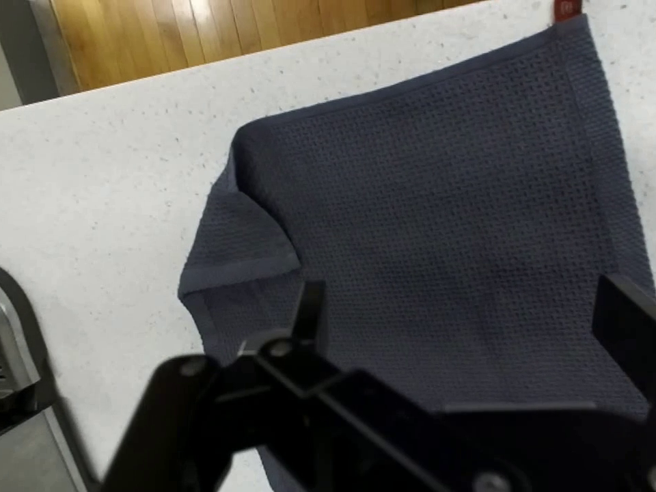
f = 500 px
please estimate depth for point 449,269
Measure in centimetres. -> around 32.8 centimetres
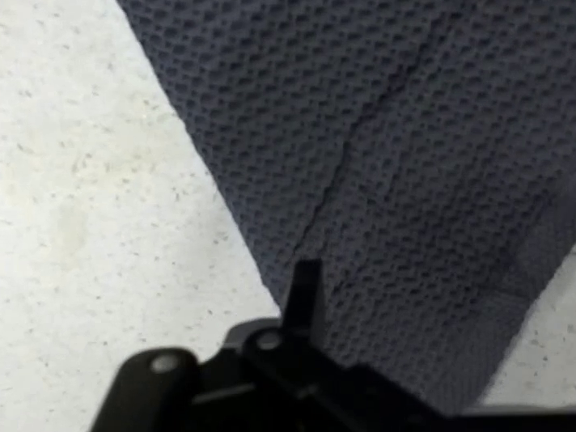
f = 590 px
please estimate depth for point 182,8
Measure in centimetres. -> around 18.2 centimetres
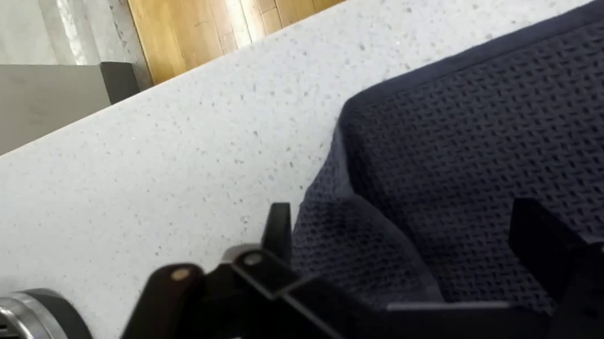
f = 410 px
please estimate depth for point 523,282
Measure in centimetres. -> around 17.1 centimetres
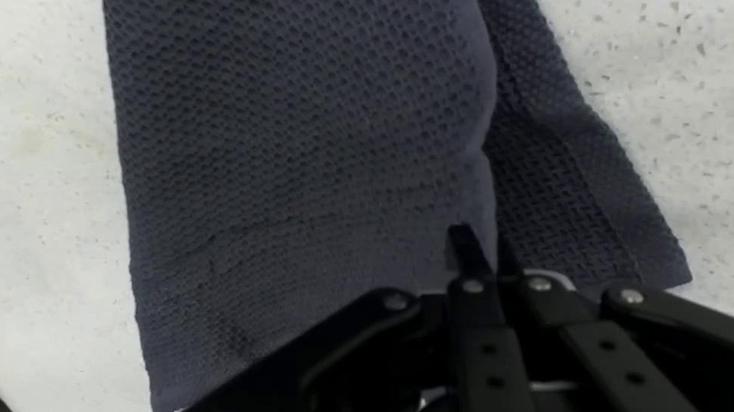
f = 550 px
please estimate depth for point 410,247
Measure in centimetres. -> around 23.1 centimetres
